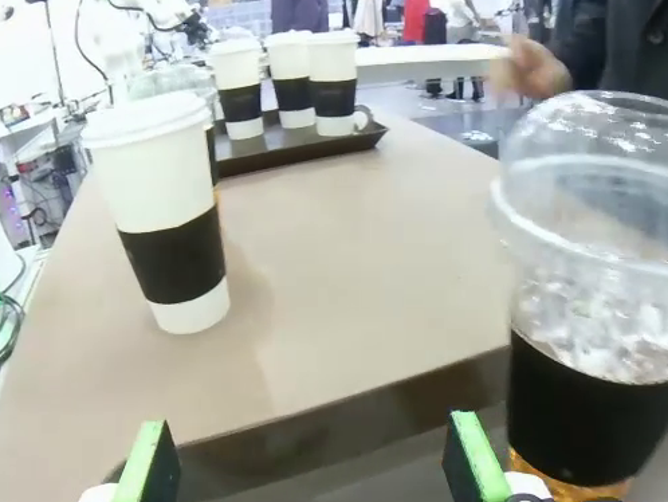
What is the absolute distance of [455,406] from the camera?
0.251 m

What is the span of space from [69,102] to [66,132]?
163mm

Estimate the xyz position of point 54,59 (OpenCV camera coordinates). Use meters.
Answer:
(-1.498, -1.031, 2.168)

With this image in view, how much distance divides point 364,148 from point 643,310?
641mm

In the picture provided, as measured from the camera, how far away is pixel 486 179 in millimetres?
582

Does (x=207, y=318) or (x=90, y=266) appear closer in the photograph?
(x=207, y=318)

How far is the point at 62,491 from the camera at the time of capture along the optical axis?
0.226 m

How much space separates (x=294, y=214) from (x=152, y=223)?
24.4 centimetres

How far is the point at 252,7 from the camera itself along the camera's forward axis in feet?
18.268

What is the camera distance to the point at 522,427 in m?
0.163

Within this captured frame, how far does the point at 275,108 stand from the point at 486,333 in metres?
0.722

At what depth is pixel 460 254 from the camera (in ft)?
1.382

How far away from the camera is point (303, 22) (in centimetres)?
230.1

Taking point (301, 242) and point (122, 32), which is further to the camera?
point (122, 32)

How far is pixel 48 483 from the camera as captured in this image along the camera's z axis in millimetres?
231

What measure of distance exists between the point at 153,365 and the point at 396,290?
193mm

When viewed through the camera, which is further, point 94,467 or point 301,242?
point 301,242

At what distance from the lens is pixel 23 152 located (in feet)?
7.728

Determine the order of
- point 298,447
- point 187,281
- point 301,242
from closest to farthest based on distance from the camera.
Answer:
point 298,447 → point 187,281 → point 301,242

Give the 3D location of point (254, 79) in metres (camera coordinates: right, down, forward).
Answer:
(-0.138, -0.292, 0.793)

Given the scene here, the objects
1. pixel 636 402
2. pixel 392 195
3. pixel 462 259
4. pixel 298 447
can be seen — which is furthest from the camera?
pixel 392 195

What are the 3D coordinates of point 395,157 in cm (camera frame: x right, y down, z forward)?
(8.6, -13.4, 68.4)

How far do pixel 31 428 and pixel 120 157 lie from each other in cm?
19.1
